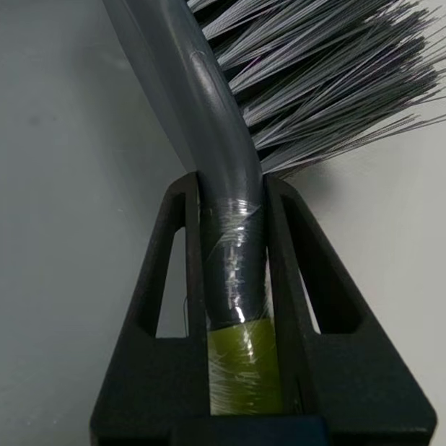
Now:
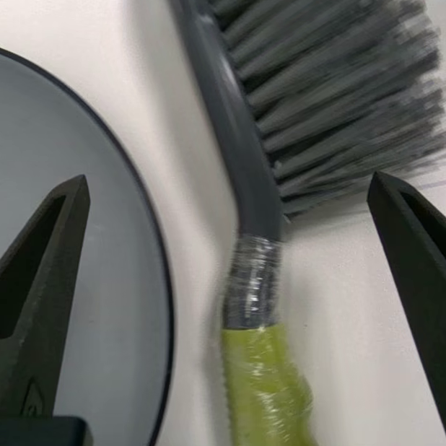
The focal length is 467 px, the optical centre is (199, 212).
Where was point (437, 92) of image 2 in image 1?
moved
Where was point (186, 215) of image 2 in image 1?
hidden
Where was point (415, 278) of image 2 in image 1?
on the gripper
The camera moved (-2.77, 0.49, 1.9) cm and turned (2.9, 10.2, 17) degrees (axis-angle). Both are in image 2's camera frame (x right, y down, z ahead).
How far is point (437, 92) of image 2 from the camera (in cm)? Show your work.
In image 1: it moved, so can't triangulate
Depth by eye ≈ 15.1 cm
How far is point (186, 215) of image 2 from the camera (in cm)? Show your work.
In image 1: hidden, so can't triangulate
Depth by eye ≈ 19.0 cm
